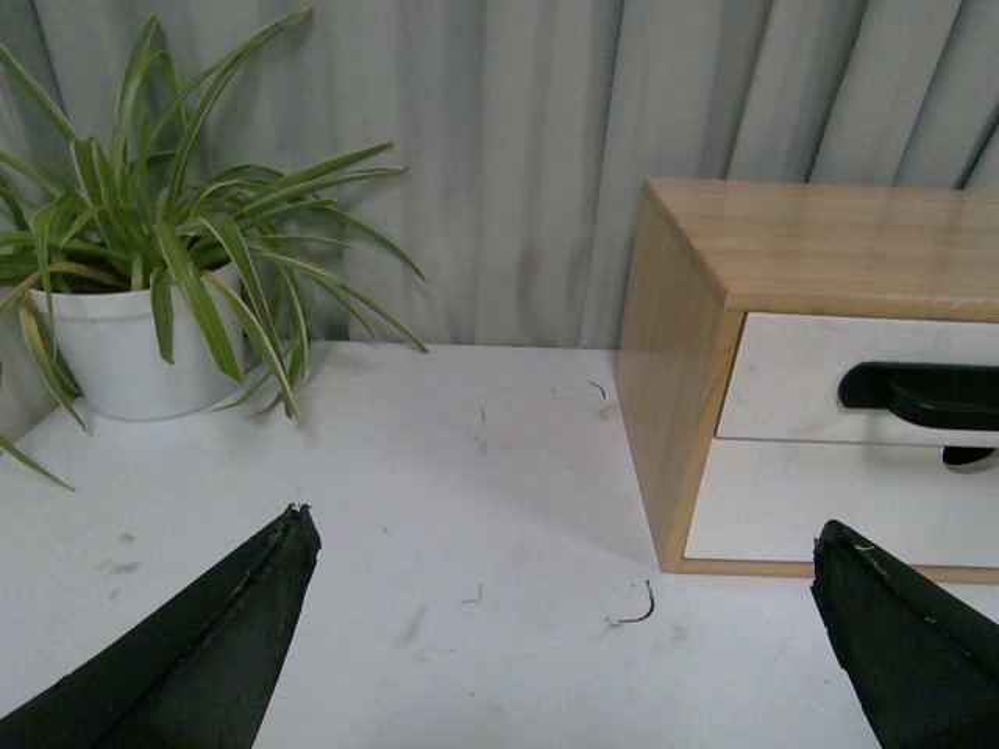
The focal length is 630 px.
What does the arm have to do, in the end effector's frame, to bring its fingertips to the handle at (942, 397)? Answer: right 22.3 centimetres, down 9.8 centimetres, forward 19.9 centimetres
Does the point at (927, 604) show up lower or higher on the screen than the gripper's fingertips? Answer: lower
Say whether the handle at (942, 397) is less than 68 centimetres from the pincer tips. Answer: yep
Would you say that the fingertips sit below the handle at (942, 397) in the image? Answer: yep
